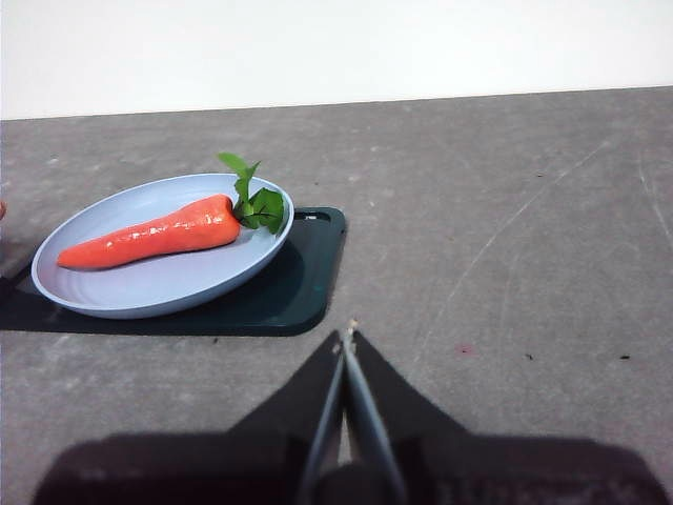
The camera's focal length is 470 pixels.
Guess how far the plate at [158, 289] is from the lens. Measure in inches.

14.0

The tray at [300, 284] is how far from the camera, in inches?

13.8

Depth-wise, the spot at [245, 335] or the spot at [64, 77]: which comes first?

spot at [245, 335]

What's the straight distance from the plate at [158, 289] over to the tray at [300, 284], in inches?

4.2

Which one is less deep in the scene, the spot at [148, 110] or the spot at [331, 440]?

spot at [331, 440]

